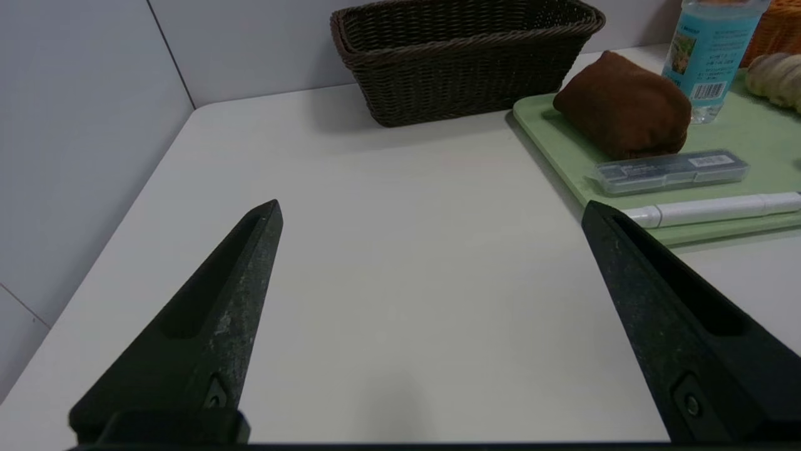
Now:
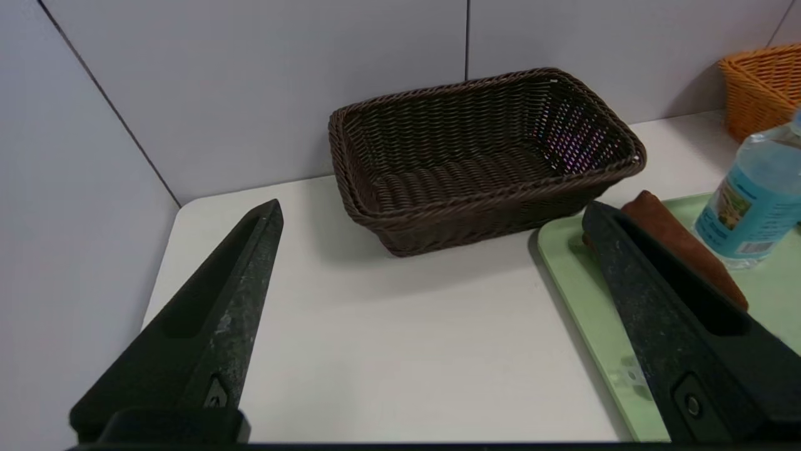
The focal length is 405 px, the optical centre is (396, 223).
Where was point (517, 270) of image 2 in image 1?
[494, 132]
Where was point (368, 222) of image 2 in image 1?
[352, 58]
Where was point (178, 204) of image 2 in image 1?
[193, 105]
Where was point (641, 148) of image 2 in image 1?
[600, 14]
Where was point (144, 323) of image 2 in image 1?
[154, 173]
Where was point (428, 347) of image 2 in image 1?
[408, 176]
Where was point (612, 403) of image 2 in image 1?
[574, 202]
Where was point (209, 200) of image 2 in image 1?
[223, 104]
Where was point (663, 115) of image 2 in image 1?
[637, 43]
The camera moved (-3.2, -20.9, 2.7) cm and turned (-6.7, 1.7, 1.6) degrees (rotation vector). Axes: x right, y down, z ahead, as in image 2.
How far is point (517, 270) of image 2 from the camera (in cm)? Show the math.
Match in image 1: (494, 132)
Lens distortion: small
Corrected for the turn = (494, 132) rotated by (6.7, -1.7, -1.6) degrees = (481, 79)
Shift in y = 79 - 270 = -191 px
Pixels from centre = 79 - 223 = -144 px
Depth = (focal length * move down - pixels from centre * move ahead) / shift = (405 * (-20.9) - (-144) * 2.7) / (-191) = (-8464.5 - (-388.8)) / (-191) = -8075.7 / (-191) = 42.3 cm
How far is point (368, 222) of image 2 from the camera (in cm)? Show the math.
Match in image 1: (352, 58)
Lens distortion: small
Corrected for the turn = (352, 58) rotated by (6.7, -1.7, -1.6) degrees = (331, 1)
Shift in y = 1 - 222 = -221 px
Pixels from centre = 1 - 223 = -222 px
Depth = (focal length * move down - pixels from centre * move ahead) / shift = (405 * (-20.9) - (-222) * 2.7) / (-221) = (-8464.5 - (-599.4)) / (-221) = -7865.1 / (-221) = 35.6 cm
